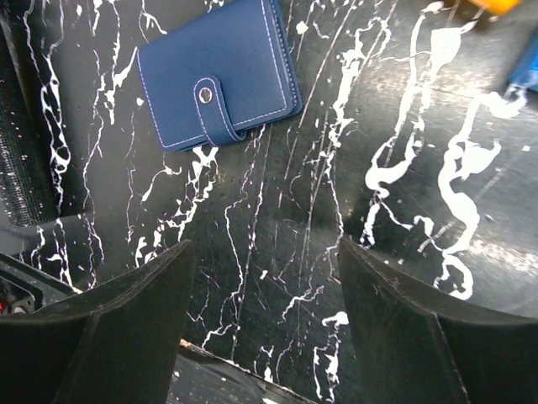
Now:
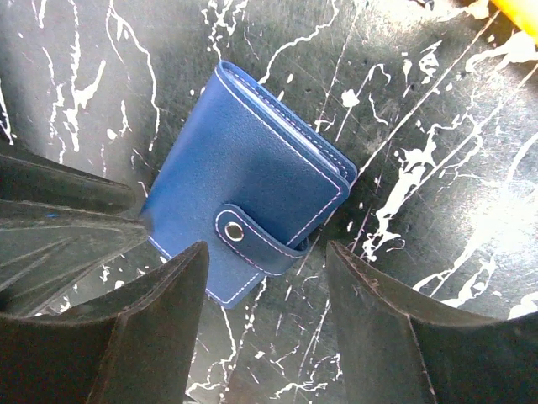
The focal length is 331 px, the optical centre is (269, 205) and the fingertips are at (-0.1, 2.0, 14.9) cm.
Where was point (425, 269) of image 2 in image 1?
[377, 142]
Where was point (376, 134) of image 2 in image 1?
[322, 46]
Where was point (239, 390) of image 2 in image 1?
[249, 324]
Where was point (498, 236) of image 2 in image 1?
[418, 98]
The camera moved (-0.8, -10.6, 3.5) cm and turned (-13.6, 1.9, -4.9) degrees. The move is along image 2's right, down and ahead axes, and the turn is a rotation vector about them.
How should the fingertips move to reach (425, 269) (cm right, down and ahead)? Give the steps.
Match in image 1: (377, 142)
Lens distortion: small
With the camera's turn undone = (377, 142) rotated by (13.6, -1.9, 4.9) degrees = (381, 66)
Disparity in y = 66 − 269 = -203 px
Pixels from centre = 66 − 205 = -139 px
Depth = (focal length × move down − pixels from centre × move ahead) / disparity = (331 × (-10.6) − (-139) × 3.5) / (-203) = (-3508.6 − (-486.5)) / (-203) = -3022.1 / (-203) = 14.9 cm
Right of the camera = (x − centre x) × depth / focal length = (425 − 269) × 14.9 / 331 = 7.0 cm
Down from the camera = (y − centre y) × depth / focal length = (269 − 205) × 14.9 / 331 = 2.9 cm
From the fingertips = (right, down, depth) − fingertips = (7.0, 2.9, 14.9) − (-0.1, 2.0, 14.9) = (7.1, 0.9, 0.0) cm
If I closed now, would that point be between the fingertips? no
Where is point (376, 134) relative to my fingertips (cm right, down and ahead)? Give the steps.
Match in image 1: (322, 46)
Lens distortion: small
With the camera's turn undone = (322, 46) rotated by (13.6, -1.9, 4.9) degrees = (338, -58)
Disparity in y = -58 − 134 = -192 px
Pixels from centre = -58 − 205 = -263 px
Depth = (focal length × move down − pixels from centre × move ahead) / disparity = (331 × (-10.6) − (-263) × 3.5) / (-192) = (-3508.6 − (-920.5)) / (-192) = -2588.1 / (-192) = 13.5 cm
Right of the camera = (x − centre x) × depth / focal length = (376 − 269) × 13.5 / 331 = 4.4 cm
Down from the camera = (y − centre y) × depth / focal length = (134 − 205) × 13.5 / 331 = -2.9 cm
From the fingertips = (right, down, depth) − fingertips = (4.4, -2.9, 13.5) − (-0.1, 2.0, 14.9) = (4.5, -4.9, -1.4) cm
If I closed now, would that point be between the fingertips? no
